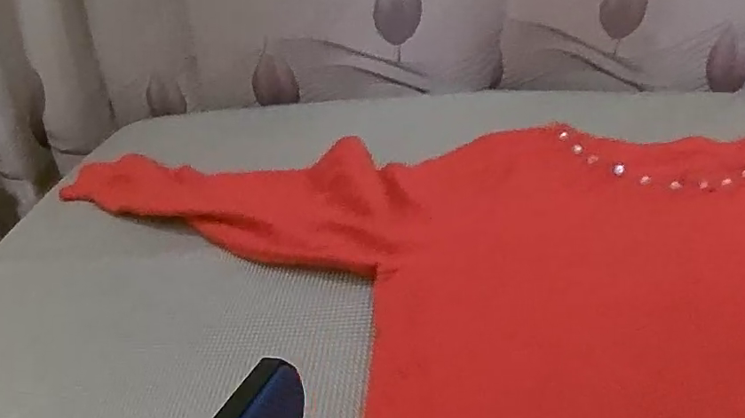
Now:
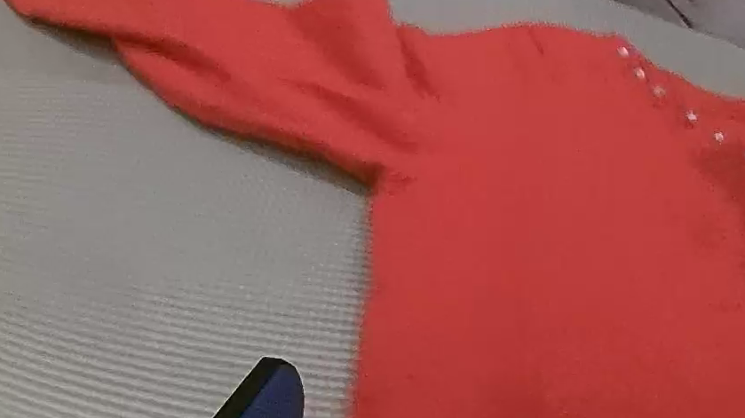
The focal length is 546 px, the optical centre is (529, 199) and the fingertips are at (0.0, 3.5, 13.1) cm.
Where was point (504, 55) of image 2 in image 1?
[462, 164]
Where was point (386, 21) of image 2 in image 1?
[366, 163]
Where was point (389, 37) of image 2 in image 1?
[369, 174]
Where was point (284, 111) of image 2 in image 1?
[311, 244]
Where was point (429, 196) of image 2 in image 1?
[418, 282]
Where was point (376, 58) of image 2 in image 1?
[364, 191]
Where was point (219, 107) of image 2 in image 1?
[269, 251]
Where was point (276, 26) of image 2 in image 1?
[298, 185]
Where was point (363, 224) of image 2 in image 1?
[370, 312]
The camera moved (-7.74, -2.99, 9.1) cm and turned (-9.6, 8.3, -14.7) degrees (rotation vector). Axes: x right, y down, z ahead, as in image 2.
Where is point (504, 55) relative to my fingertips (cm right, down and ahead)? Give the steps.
Same point in image 1: (462, 164)
Lens distortion: small
Corrected for the turn = (462, 164) rotated by (9.6, -8.3, 14.7) degrees = (401, 41)
Parallax in x = 401 - 504 = -103 px
Pixels from centre = 401 - 529 = -128 px
Depth = (focal length * move right - pixels from centre * move ahead) / parallax = (546 * (-7.74) - (-128) * 9.1) / (-103) = (-4226.04 - (-1164.8)) / (-103) = -3061.24 / (-103) = 29.7 cm
Right of the camera = (x - centre x) * depth / focal length = (504 - 529) * 29.7 / 546 = -1.4 cm
Down from the camera = (y - centre y) * depth / focal length = (55 - 199) * 29.7 / 546 = -7.8 cm
From the fingertips = (right, down, depth) - fingertips = (-1.4, -7.8, 29.7) - (0.0, 3.5, 13.1) = (-1.4, -11.3, 16.6) cm
Between the fingers? no
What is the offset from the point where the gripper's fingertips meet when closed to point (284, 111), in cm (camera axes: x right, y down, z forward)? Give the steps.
Same point in image 1: (311, 244)
Lens distortion: large, but it has little effect on this depth
Corrected for the turn = (311, 244) rotated by (9.6, -8.3, 14.7) degrees = (218, 81)
Parallax in x = 218 - 284 = -66 px
Pixels from centre = 218 - 529 = -311 px
Depth = (focal length * move right - pixels from centre * move ahead) / parallax = (546 * (-7.74) - (-311) * 9.1) / (-66) = (-4226.04 - (-2830.1)) / (-66) = -1395.94 / (-66) = 21.2 cm
Right of the camera ≈ -10.4 cm
Down from the camera ≈ -3.7 cm
From the fingertips = (right, down, depth) - fingertips = (-10.4, -3.7, 21.2) - (0.0, 3.5, 13.1) = (-10.4, -7.2, 8.1) cm
Between the fingers? no
